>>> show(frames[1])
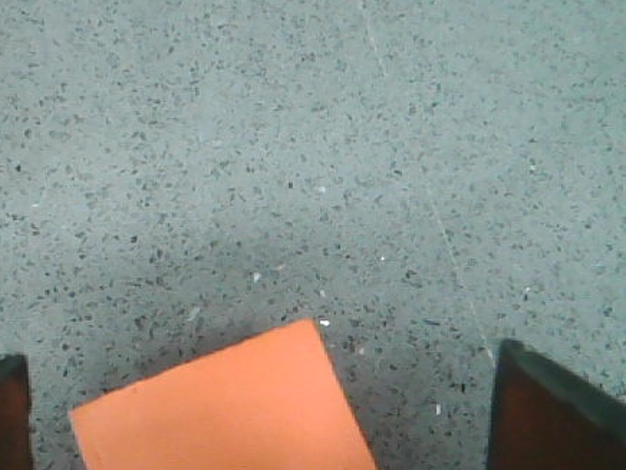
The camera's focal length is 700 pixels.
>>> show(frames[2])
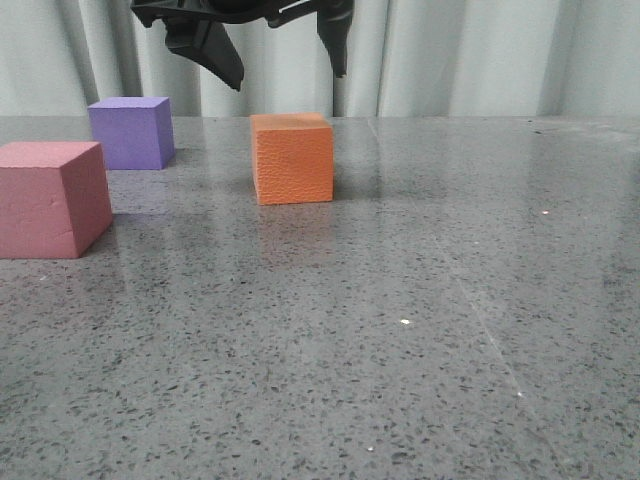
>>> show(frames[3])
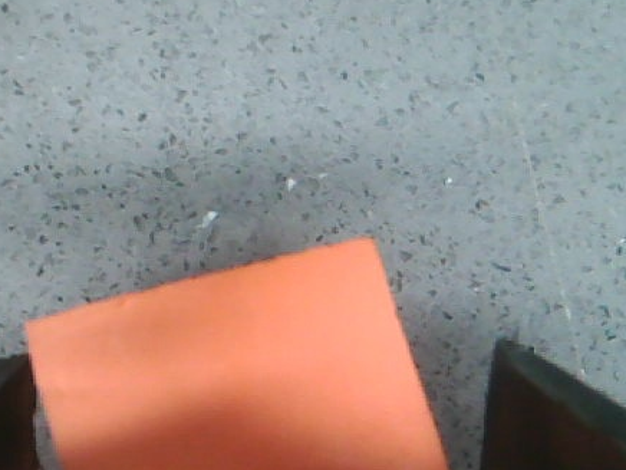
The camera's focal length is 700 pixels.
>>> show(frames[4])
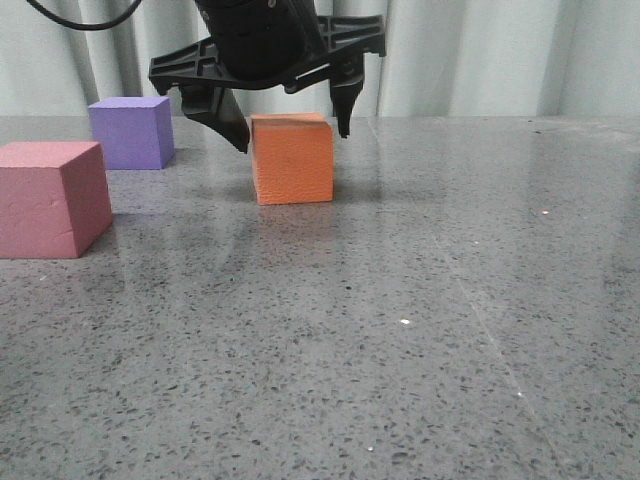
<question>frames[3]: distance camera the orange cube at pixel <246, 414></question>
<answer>109 millimetres</answer>
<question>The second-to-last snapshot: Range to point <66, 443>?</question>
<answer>101 millimetres</answer>
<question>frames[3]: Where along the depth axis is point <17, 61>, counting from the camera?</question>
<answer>179 millimetres</answer>
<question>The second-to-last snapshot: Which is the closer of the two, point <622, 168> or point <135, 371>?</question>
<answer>point <135, 371></answer>
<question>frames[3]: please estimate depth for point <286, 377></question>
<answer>112 millimetres</answer>
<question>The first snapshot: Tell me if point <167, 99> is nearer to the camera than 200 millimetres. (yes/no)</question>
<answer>no</answer>
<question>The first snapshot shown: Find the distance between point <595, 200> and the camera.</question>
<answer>280 millimetres</answer>
